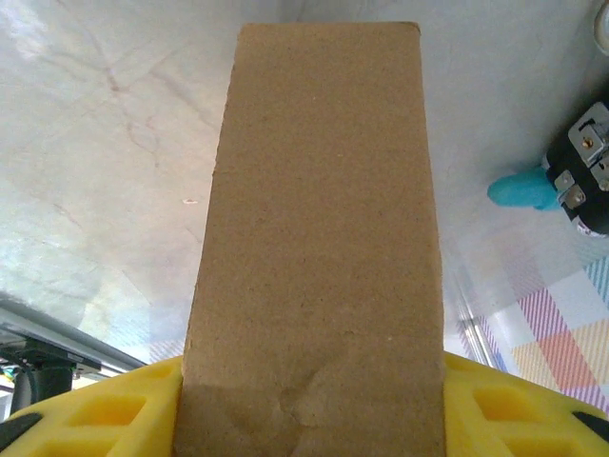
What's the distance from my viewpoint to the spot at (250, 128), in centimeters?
8.5
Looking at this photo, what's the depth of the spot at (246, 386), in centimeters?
7.0
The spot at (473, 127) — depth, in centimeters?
20.9
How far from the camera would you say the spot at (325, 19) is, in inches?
5.4
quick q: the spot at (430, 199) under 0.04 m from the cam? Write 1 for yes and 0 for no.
0
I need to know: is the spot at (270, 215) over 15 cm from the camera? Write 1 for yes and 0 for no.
0
